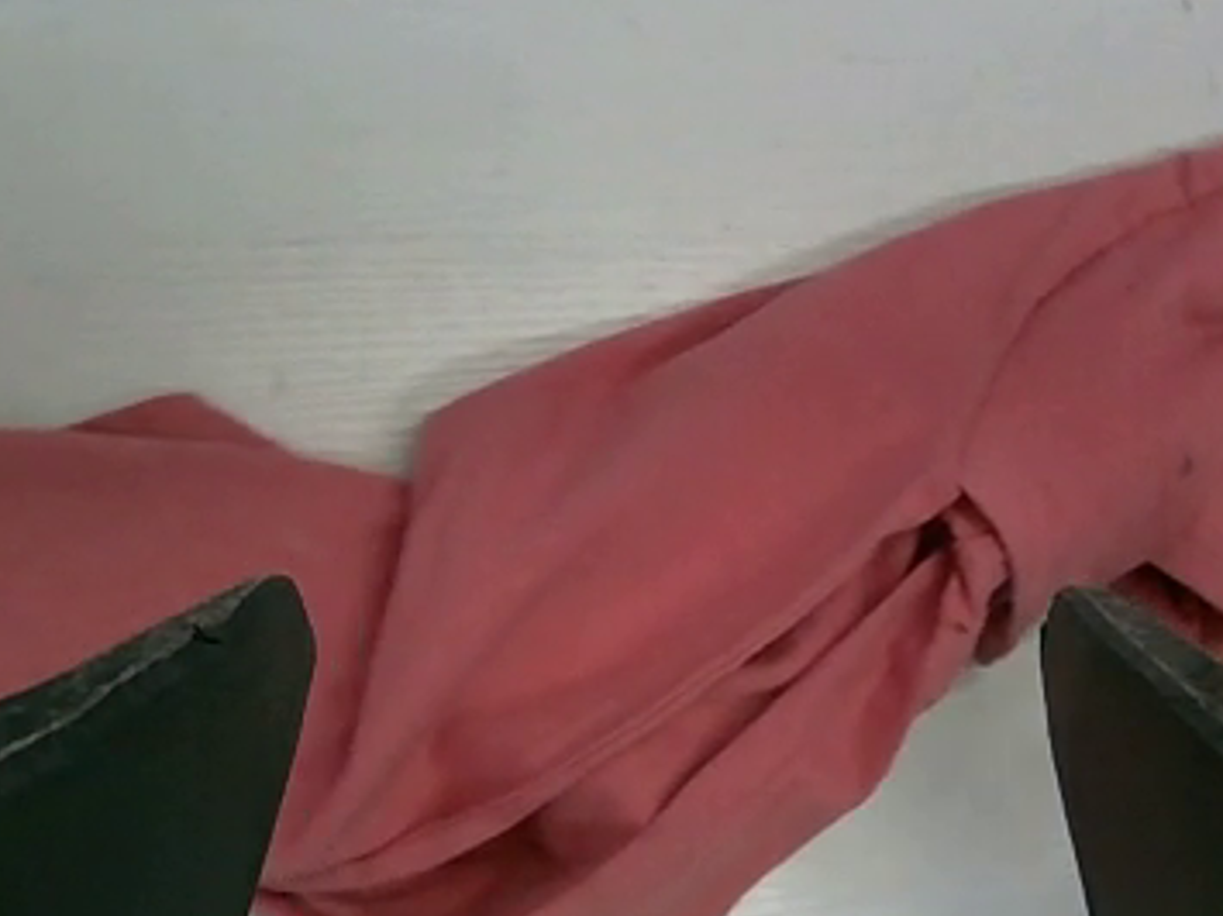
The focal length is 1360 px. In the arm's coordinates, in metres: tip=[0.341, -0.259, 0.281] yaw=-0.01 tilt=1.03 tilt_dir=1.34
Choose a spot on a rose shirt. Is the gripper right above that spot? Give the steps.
Rose shirt: at (676, 625)
Spot straight below the gripper: (418, 606)
Gap right in the picture: about 0.068 m
Gap up in the picture: about -0.004 m
Picture right, in the arm's axes = (cos(yaw), sin(yaw)) = (cos(-0.01), sin(-0.01)) = (1.000, -0.010)
Picture up, in the arm's axes = (-sin(yaw), cos(yaw)) = (0.010, 1.000)
Move = gap right * picture right + gap up * picture up = 0.068 * (1.000, -0.010) + (-0.004) * (0.010, 1.000) = (0.068, -0.005) m
New position = tip + move = (0.341, -0.259) + (0.068, -0.005) = (0.409, -0.264) m
Length of the move = sqrt(0.068^2 + (-0.005)^2) = 0.068 m
Lined up (within 0.02 m)? 0.068 >= 0.02, so no
